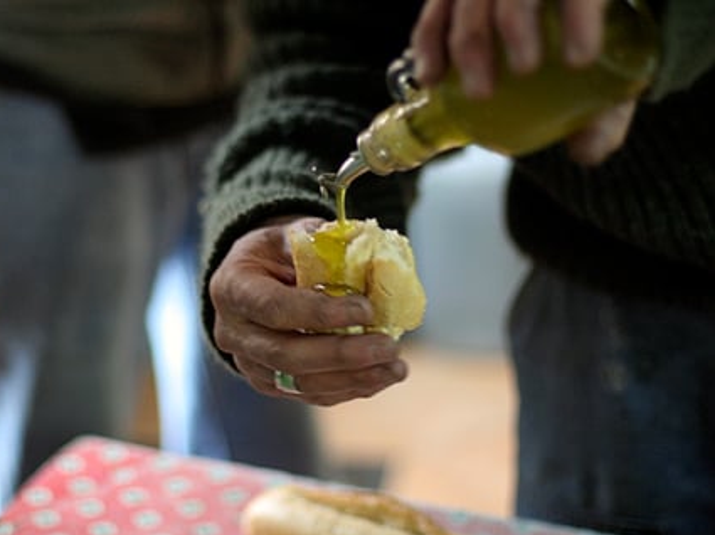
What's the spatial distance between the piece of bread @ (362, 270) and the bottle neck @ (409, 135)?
They're about 0.100 m apart.

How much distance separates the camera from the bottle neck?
0.845 m, roughly.

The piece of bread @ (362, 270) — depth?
It's 0.914 m away.

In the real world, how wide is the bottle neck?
It measures about 0.033 m.

